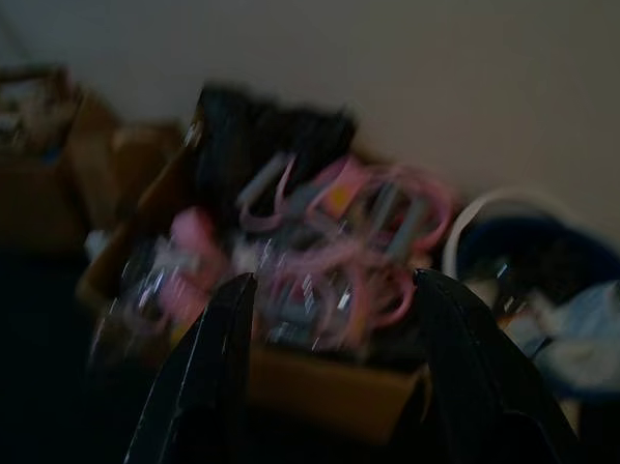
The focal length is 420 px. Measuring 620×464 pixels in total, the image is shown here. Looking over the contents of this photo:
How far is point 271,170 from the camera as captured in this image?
67.7cm

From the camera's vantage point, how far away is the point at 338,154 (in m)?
0.74

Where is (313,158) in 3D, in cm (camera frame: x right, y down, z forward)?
(0.5, -12.0, 69.2)

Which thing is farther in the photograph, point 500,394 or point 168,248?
point 168,248

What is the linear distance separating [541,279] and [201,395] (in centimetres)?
70.3

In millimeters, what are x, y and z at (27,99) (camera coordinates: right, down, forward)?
(-574, -268, 839)

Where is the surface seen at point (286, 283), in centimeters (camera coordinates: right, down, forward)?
(-3.3, 7.1, 58.8)

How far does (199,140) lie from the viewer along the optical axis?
2.429ft

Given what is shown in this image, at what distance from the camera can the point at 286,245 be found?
2.050ft

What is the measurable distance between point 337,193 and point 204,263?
0.686 ft

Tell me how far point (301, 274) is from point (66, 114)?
66.9cm

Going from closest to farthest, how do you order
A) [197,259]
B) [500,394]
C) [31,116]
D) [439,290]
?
1. [500,394]
2. [439,290]
3. [197,259]
4. [31,116]

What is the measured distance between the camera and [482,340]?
0.255 feet

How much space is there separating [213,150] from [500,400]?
685 mm

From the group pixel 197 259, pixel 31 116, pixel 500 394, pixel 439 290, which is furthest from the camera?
pixel 31 116

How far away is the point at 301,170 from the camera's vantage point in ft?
2.21

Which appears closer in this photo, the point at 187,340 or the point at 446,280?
the point at 187,340

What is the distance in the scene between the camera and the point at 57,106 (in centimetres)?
89.0

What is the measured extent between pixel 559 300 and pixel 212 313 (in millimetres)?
714

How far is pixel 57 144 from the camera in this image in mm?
879

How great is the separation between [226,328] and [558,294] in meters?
0.71

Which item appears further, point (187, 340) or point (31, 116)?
point (31, 116)

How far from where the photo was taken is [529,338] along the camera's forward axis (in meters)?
0.63
